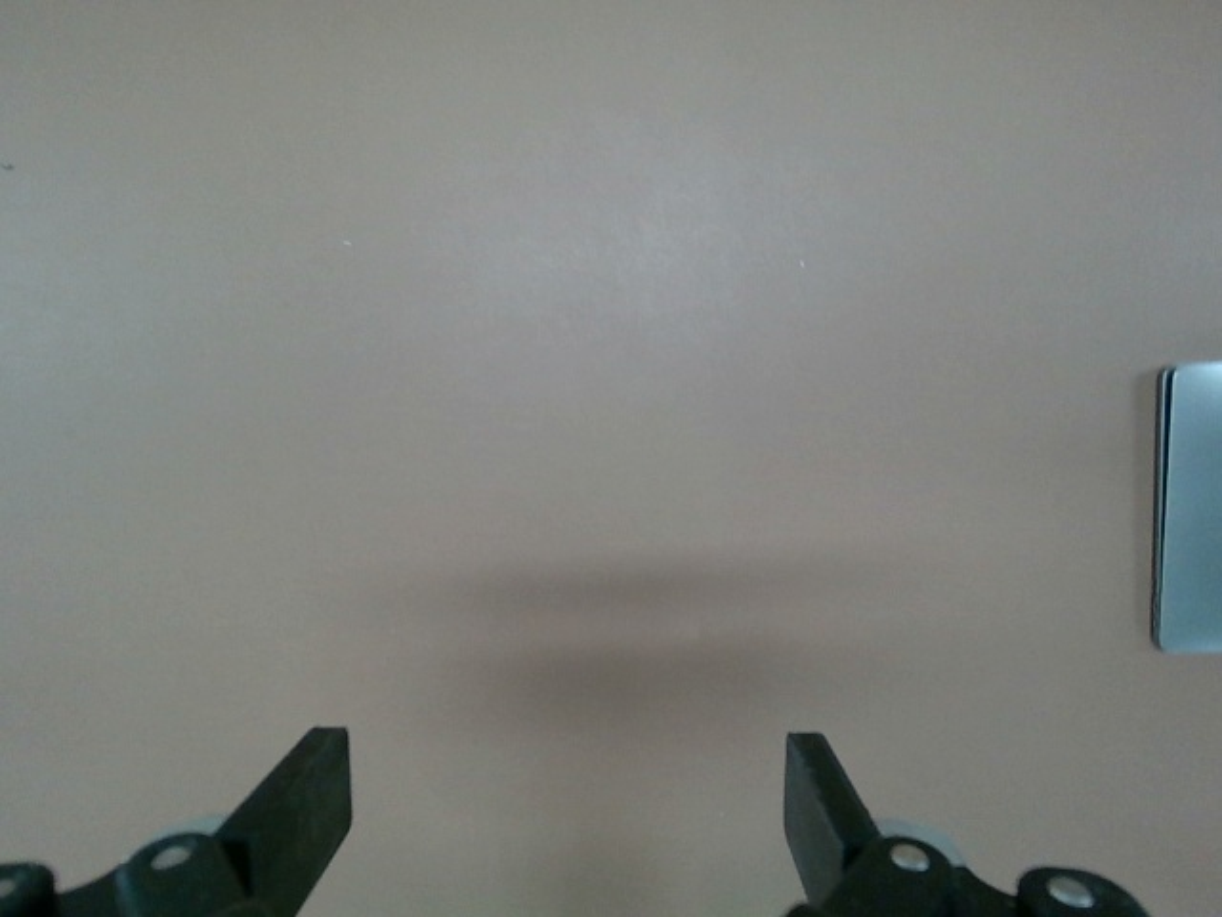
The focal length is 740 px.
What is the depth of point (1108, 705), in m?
0.547
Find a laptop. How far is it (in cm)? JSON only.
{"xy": [1190, 507], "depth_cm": 52.4}
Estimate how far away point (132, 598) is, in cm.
57.0
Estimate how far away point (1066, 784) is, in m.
0.555
